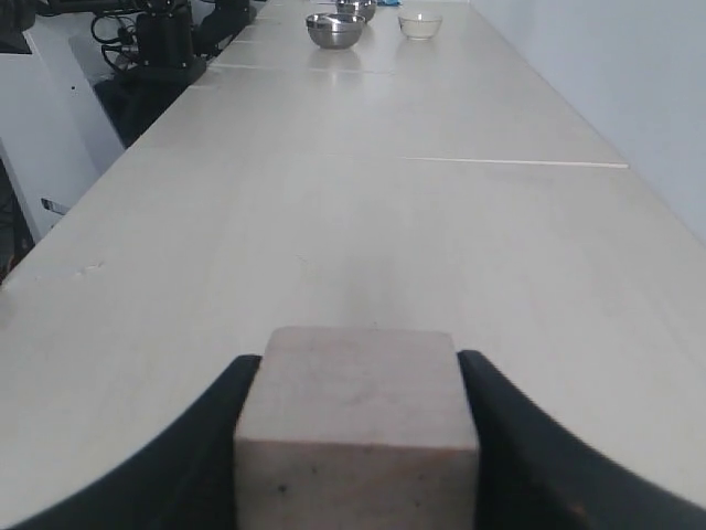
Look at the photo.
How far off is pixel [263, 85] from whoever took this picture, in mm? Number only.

1048

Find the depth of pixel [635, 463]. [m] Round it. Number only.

0.36

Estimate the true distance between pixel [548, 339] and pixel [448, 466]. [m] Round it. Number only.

0.42

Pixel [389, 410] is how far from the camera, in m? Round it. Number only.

0.09

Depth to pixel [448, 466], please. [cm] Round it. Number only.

7

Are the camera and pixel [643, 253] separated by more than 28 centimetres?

Yes.

